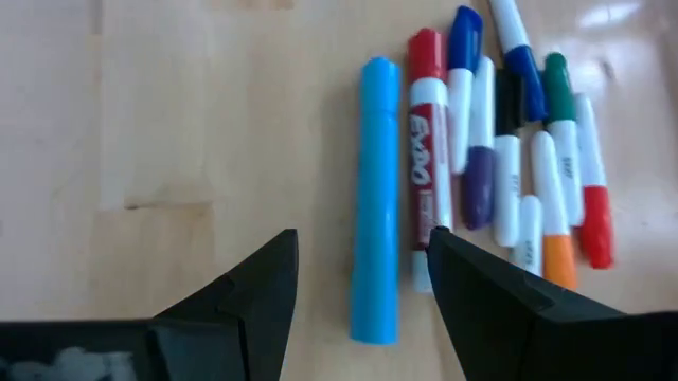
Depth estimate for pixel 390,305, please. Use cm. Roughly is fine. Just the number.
12

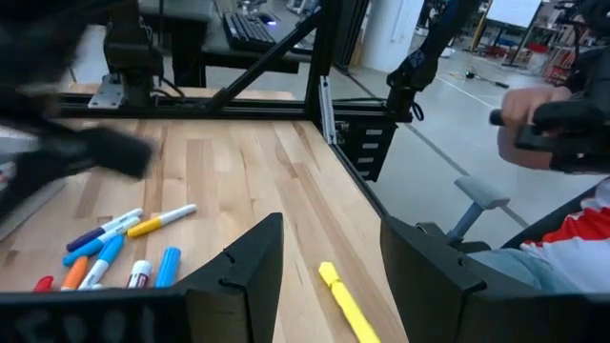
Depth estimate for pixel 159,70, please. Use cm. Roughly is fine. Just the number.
60

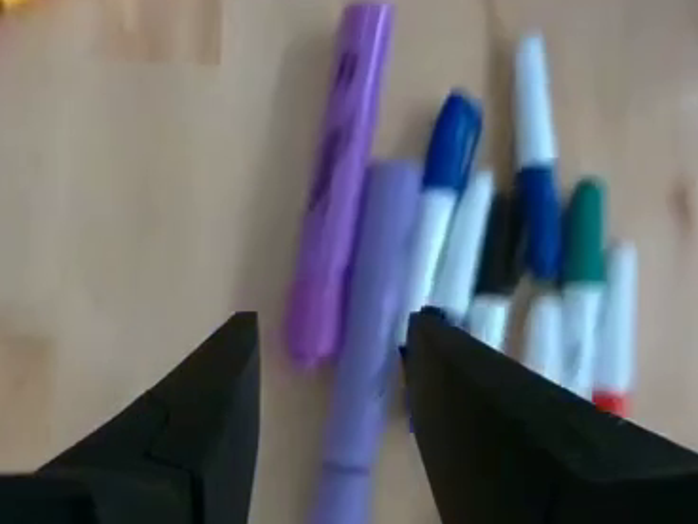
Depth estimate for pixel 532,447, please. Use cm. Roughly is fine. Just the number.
7

